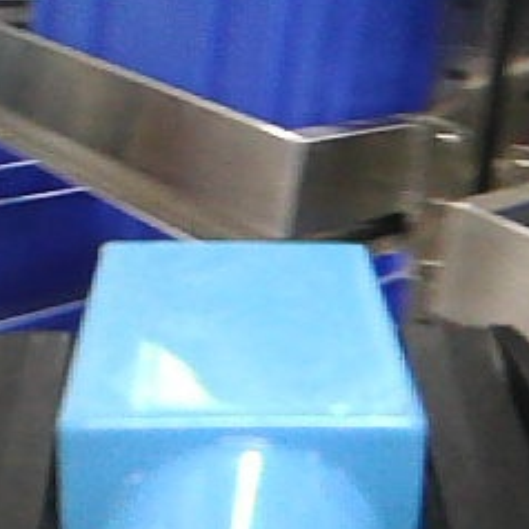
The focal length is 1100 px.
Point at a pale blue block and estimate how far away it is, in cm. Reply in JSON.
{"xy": [243, 438], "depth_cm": 9.2}
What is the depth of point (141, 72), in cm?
82.7
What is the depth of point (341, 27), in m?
0.741
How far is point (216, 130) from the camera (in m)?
0.759
